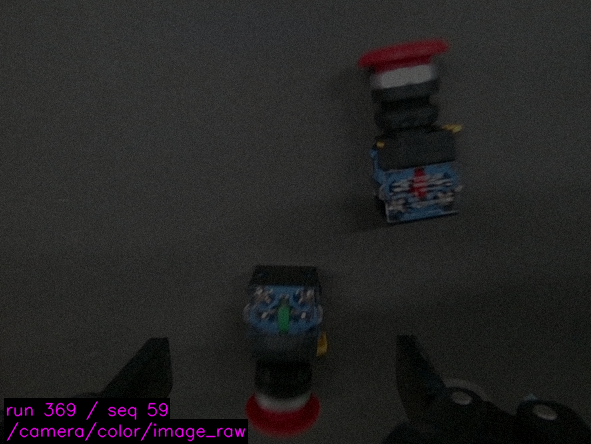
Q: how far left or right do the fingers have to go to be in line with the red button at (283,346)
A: Left: 2 mm.
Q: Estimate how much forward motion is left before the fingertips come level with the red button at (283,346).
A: 18 mm.
